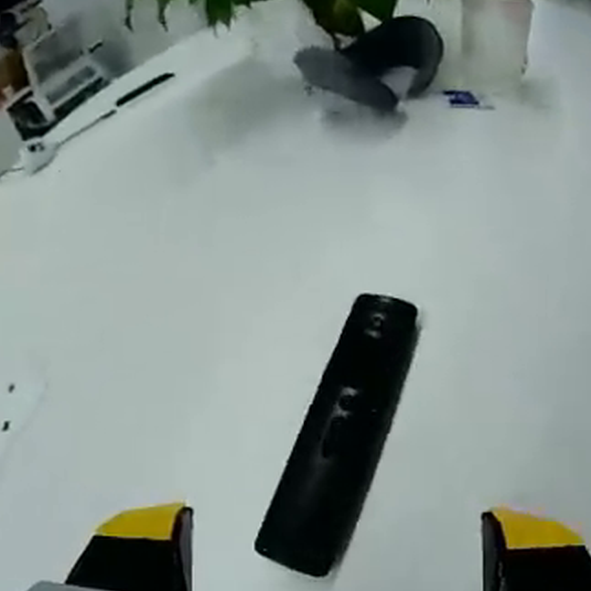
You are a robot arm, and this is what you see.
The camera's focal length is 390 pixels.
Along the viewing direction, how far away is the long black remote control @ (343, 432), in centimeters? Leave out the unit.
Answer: 18.3
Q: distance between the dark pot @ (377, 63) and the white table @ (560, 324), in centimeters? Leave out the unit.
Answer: 33.5
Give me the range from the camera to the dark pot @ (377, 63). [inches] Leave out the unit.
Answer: 14.2
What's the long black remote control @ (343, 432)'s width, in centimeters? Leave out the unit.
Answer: 4.1
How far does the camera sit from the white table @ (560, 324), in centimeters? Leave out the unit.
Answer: 21.2
